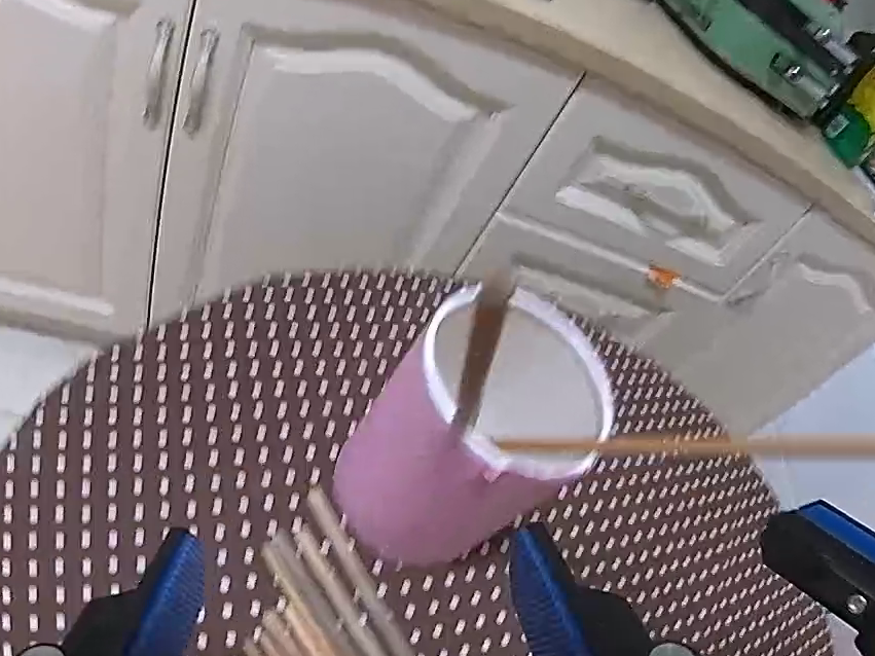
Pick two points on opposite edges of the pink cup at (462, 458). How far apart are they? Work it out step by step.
Physical span ≈ 12.8 cm
Endpoints: (390, 559), (566, 316)
Apparent span = √((566 − 390)² + (559 − 316)²) = 300 px
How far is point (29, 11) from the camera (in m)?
0.515
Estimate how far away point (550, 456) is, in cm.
20.7
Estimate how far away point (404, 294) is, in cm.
37.2
